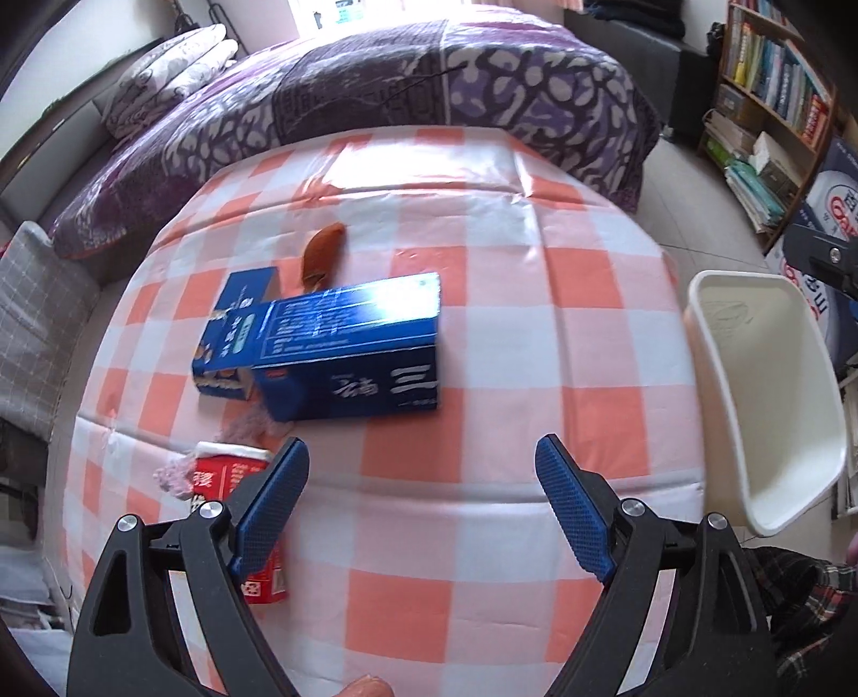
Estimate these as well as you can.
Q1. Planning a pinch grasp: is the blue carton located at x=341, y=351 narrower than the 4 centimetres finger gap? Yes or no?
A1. no

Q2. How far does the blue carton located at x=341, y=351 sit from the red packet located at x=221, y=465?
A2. about 9.2 centimetres

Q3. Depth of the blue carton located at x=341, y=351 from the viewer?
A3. about 16.4 centimetres

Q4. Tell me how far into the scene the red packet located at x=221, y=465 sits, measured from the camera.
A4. about 14.7 centimetres

